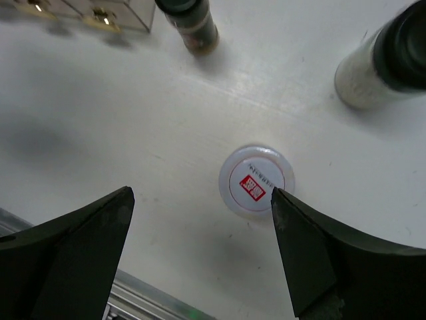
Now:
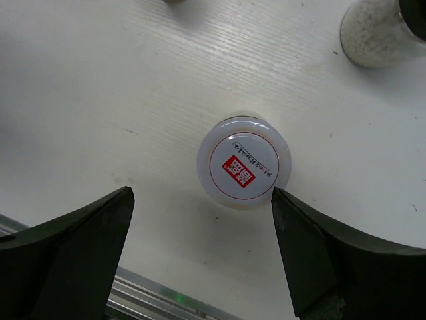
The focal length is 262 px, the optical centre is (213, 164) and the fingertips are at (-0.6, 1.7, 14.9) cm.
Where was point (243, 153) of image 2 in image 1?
[256, 173]
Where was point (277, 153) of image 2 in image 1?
[283, 174]
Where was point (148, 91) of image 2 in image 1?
[174, 124]
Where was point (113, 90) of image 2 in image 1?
[146, 122]
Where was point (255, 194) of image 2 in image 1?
[266, 206]
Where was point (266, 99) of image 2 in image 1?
[274, 132]
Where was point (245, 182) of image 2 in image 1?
[258, 196]
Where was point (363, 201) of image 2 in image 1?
[360, 224]
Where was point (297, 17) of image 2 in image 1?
[299, 68]
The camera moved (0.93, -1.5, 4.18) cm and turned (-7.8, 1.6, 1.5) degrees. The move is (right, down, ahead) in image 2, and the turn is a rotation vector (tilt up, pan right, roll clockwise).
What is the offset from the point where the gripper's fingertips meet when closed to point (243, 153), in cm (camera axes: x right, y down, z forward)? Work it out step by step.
In image 1: (256, 173)
Lens distortion: small
Without the rotation = (256, 173) rotated by (7.8, -1.6, -1.5) degrees = (248, 136)
Parallax in y = 136 - 153 = -17 px
Pixels from centre = 136 - 164 = -28 px
Depth = (focal length * move down - pixels from centre * move ahead) / parallax = (262 * (-1.5) - (-28) * 4.18) / (-17) = (-393 - (-117.04)) / (-17) = -275.96 / (-17) = 16.2 cm
Right of the camera = (x - centre x) * depth / focal length = (243 - 213) * 16.2 / 262 = 1.9 cm
Down from the camera = (y - centre y) * depth / focal length = (153 - 164) * 16.2 / 262 = -0.7 cm
Offset = (right, down, depth) - fingertips = (1.9, -0.7, 16.2) - (-0.6, 1.7, 14.9) = (2.5, -2.4, 1.3) cm
Between the fingers? no
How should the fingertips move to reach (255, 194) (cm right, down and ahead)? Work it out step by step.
In image 1: (266, 206)
Lens distortion: small
Without the rotation = (266, 206) rotated by (7.8, -1.6, -1.5) degrees = (258, 169)
Parallax in y = 169 - 194 = -25 px
Pixels from centre = 169 - 164 = 5 px
Depth = (focal length * move down - pixels from centre * move ahead) / parallax = (262 * (-1.5) - 5 * 4.18) / (-25) = (-393 - 20.9) / (-25) = -413.9 / (-25) = 16.6 cm
Right of the camera = (x - centre x) * depth / focal length = (255 - 213) * 16.6 / 262 = 2.7 cm
Down from the camera = (y - centre y) * depth / focal length = (194 - 164) * 16.6 / 262 = 1.9 cm
Offset = (right, down, depth) - fingertips = (2.7, 1.9, 16.6) - (-0.6, 1.7, 14.9) = (3.3, 0.2, 1.7) cm
Between the fingers? maybe
